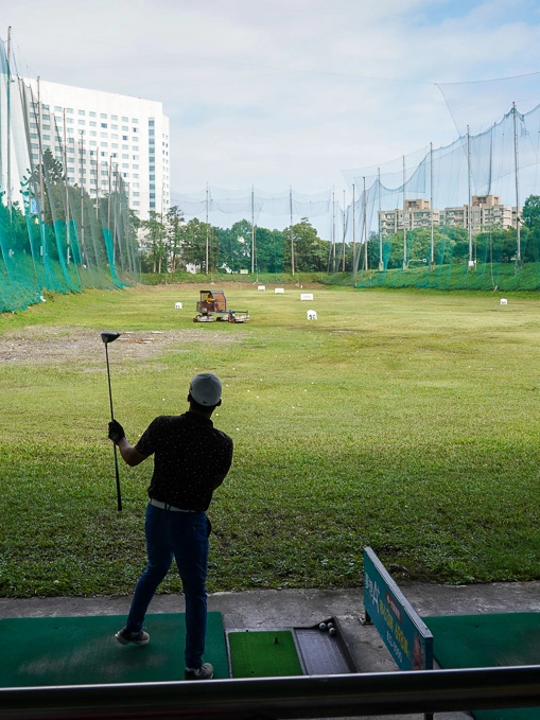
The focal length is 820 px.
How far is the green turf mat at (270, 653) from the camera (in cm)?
361.0
